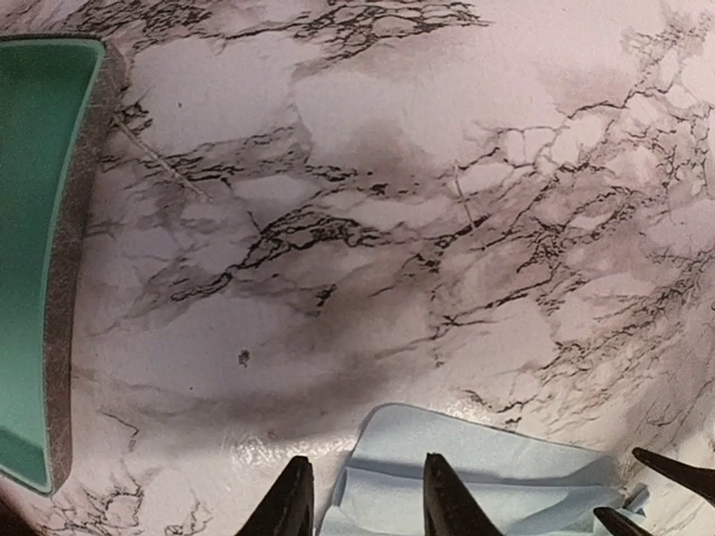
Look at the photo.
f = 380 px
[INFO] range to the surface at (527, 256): 5in
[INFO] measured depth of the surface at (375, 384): 5in
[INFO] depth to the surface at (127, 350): 4in
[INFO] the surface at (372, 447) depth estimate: 5in
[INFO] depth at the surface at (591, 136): 5in
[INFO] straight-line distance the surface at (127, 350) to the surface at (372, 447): 3in
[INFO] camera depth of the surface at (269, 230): 4in
